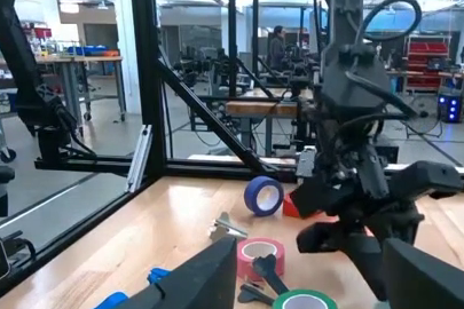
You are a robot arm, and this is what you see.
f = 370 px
Q: Is the blue roll near (274, 199) more than 36 mm in width? Answer in JSON.
A: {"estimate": true}
Q: Along the viewing direction, how far away is the red tape roll near (256, 246)? (Unit: millimeters) Answer in JSON.
A: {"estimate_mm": 461}
Q: please estimate depth for the blue roll near (274, 199)
(Unit: millimeters) Answer in JSON.
A: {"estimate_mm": 602}
